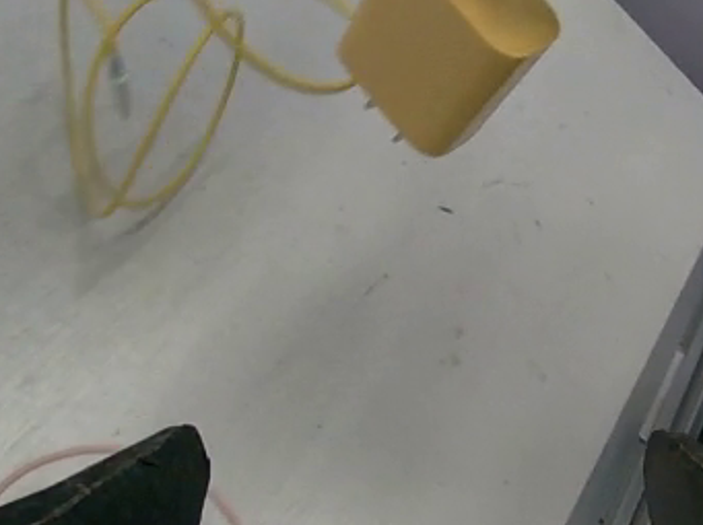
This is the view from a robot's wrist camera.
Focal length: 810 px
measured fingertip distance to the yellow plug near (x=436, y=46): 10 centimetres.
